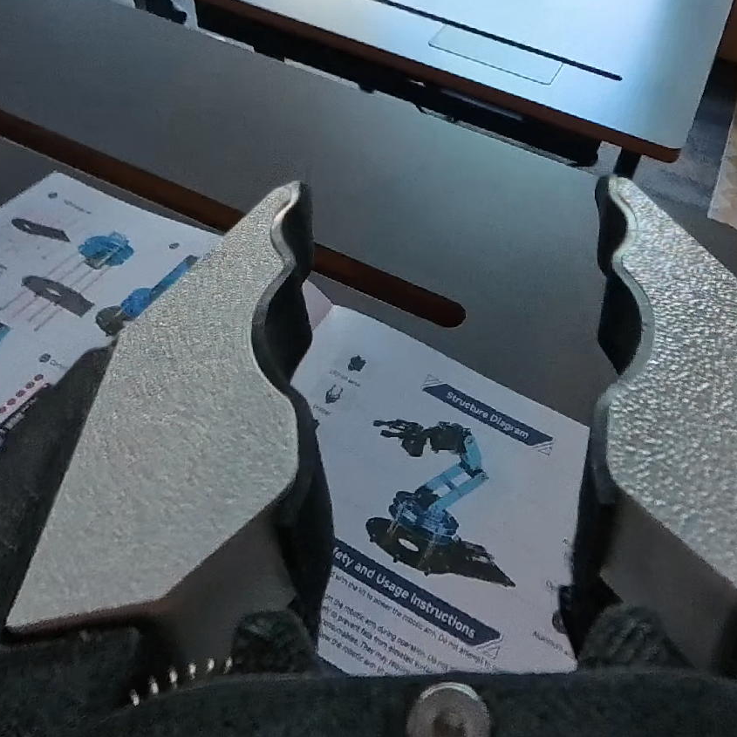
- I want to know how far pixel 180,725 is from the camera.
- roughly 5.9 cm
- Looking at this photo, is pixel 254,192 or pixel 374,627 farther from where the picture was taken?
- pixel 254,192
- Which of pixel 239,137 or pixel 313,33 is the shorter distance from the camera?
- pixel 239,137
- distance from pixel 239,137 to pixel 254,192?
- roughly 6.0 cm
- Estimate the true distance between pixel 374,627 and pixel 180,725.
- roughly 26.4 cm
